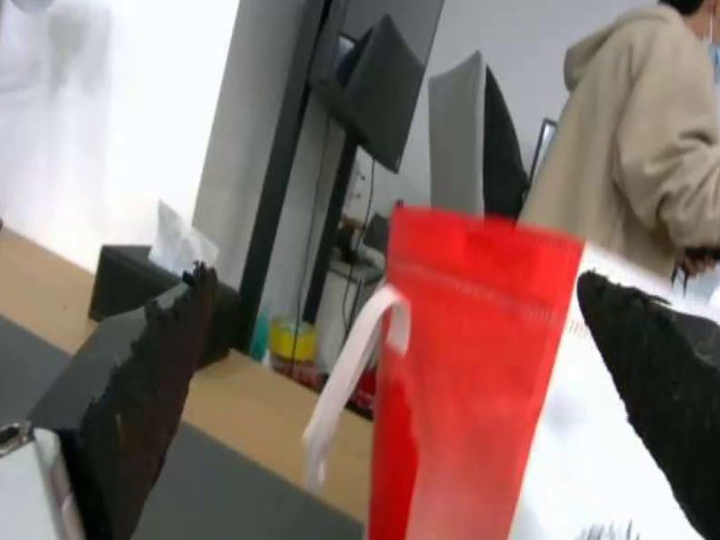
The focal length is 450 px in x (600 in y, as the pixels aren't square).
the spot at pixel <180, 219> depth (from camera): 73.2 cm.
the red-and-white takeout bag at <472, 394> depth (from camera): 20.0 cm.
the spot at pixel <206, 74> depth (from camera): 86.3 cm.
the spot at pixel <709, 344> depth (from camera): 8.7 cm.
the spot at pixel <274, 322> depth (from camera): 111.8 cm.
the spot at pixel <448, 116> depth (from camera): 169.9 cm.
